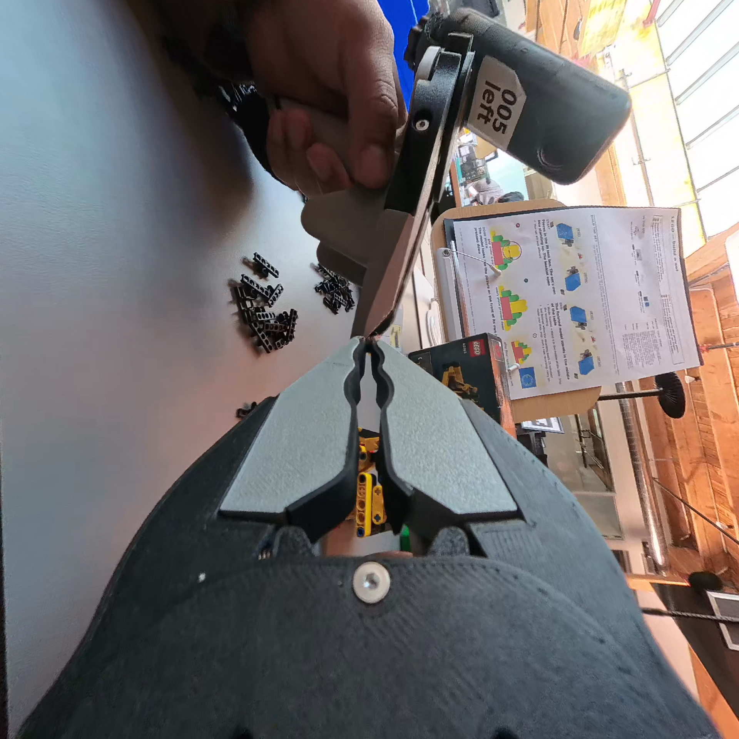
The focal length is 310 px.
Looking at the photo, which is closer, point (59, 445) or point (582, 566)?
point (582, 566)

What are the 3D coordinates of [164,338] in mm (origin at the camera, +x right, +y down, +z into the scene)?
(-90, -14, 135)

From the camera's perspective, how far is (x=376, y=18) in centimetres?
14.4

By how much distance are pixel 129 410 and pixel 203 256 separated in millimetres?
85

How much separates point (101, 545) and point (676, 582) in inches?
296.25

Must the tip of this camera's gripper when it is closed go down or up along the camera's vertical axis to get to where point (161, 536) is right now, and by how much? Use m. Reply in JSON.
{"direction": "down", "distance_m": 0.046}

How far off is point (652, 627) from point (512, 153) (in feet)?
23.800

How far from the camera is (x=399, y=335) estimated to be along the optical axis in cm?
40.7

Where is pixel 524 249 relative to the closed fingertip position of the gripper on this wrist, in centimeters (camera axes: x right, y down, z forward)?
(24.2, -17.3, 33.1)

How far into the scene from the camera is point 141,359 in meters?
0.126

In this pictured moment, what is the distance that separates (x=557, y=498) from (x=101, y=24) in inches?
9.50

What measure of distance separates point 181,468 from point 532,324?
1.624 feet

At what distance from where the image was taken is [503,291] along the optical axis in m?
0.481

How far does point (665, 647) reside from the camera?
453.8cm

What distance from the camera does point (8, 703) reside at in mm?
83

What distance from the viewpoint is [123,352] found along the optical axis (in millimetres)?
120

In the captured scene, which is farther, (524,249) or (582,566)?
(524,249)

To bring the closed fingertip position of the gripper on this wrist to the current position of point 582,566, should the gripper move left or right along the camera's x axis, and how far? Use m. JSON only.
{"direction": "right", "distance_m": 0.039}

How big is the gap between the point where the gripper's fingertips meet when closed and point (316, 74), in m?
0.141

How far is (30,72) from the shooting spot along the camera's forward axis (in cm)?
10.7

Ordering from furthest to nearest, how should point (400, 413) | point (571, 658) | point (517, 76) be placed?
point (517, 76)
point (400, 413)
point (571, 658)

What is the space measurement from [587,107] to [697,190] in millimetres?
7227

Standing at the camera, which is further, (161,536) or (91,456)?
(91,456)

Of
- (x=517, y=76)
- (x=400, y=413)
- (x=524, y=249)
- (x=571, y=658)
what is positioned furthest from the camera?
(x=524, y=249)

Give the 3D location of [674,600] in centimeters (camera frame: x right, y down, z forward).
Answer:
(459.5, 348.1, 467.0)

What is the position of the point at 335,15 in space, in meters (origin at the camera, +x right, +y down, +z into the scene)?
(-0.016, -0.162, 0.142)

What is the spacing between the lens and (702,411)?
15.549ft
